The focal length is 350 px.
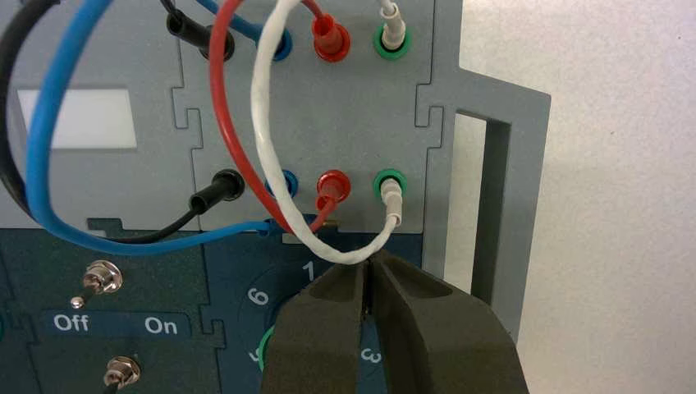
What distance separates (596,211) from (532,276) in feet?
0.198

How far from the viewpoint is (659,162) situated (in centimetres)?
22.2

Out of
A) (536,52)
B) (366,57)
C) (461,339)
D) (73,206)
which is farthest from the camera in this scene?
(536,52)

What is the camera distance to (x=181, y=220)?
4.40 inches

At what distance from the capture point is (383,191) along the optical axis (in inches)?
5.21

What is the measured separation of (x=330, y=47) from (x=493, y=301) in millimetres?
129

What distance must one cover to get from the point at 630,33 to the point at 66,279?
334 millimetres

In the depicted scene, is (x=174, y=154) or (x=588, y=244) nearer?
(x=174, y=154)

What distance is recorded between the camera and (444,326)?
6.4cm

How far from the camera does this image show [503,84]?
0.440 feet

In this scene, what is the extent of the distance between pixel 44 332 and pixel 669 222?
0.376 metres

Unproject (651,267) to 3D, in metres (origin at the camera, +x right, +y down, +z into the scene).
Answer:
(0.212, 0.048, 0.240)

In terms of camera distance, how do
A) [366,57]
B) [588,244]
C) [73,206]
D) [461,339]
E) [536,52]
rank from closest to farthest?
[461,339], [366,57], [73,206], [536,52], [588,244]

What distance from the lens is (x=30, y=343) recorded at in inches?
6.98

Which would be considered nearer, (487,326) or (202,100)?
(487,326)

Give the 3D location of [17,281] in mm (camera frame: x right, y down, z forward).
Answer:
(-159, 40, 168)

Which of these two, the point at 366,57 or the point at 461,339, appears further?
the point at 366,57

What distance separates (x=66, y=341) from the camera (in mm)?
176

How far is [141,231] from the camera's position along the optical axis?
6.22 inches

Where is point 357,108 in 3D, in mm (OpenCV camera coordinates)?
(5, -36, 139)

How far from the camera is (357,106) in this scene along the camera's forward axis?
139 millimetres

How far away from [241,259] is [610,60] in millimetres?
240

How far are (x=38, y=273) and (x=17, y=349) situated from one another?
0.048 meters
